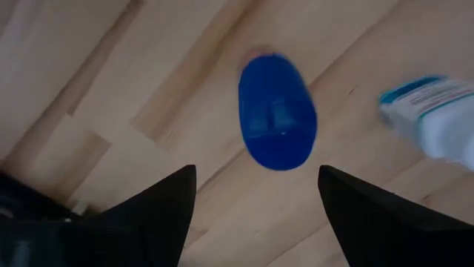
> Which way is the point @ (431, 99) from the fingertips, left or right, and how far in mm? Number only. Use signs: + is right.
127
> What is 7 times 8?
7 times 8 is 56.
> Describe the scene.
A smooth, rounded blue object lies on a light wooden surface with visible planks. Two dark gripper fingers reach in from the bottom edge, and a blurry white item with blue-green markings is at the right. The picture is dim and a little out of focus.
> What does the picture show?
It shows a wrist-camera view of a gripper near a glossy blue oval object on a wooden surface.
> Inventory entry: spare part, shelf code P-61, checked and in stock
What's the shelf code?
The shelf code is P-61.
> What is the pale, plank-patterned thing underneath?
A wooden surface
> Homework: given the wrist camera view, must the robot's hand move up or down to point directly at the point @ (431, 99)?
up
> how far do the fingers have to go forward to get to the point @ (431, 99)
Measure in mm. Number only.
71
